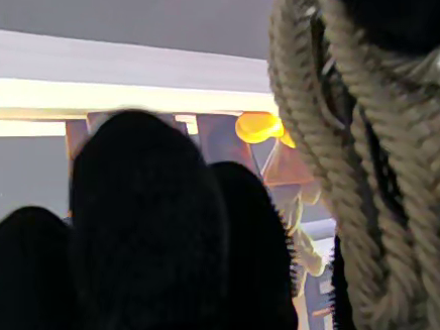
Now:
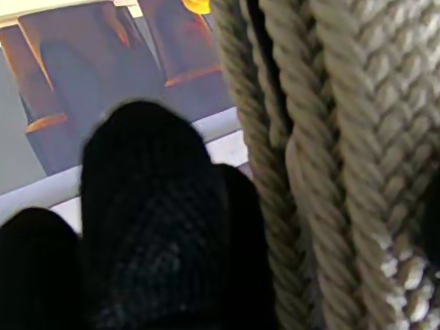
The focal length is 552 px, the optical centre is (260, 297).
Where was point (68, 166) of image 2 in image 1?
hidden
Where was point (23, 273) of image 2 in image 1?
on the gripper
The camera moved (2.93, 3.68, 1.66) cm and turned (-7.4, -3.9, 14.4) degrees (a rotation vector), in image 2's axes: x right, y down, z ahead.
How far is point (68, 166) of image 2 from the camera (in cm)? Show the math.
Same point in image 1: hidden, so can't triangulate
Estimated depth ≈ 37.6 cm
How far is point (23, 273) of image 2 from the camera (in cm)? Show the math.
Same point in image 1: it moves with the camera, so can't triangulate
Estimated depth ≈ 9.1 cm
